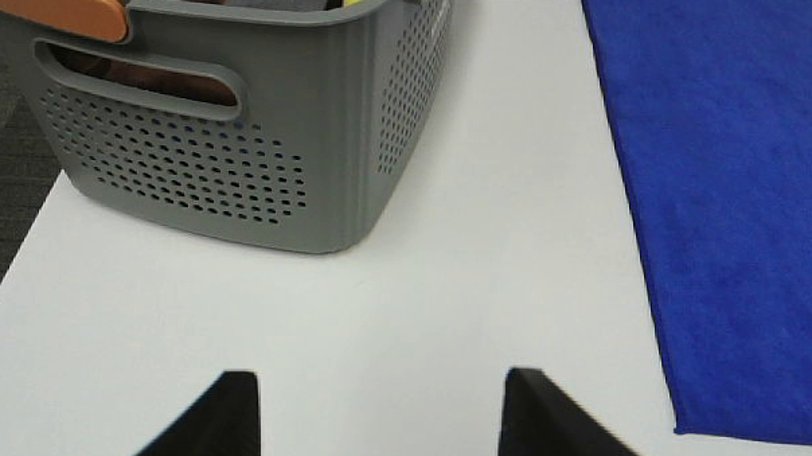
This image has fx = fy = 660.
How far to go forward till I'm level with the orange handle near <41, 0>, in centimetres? approximately 25.1 centimetres
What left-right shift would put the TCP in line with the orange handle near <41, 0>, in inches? left: 6.4 inches
